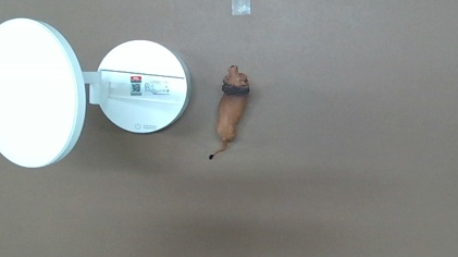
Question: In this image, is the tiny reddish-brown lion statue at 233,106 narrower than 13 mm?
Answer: Nope

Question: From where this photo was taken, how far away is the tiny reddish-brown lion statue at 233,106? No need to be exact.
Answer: Around 51 cm

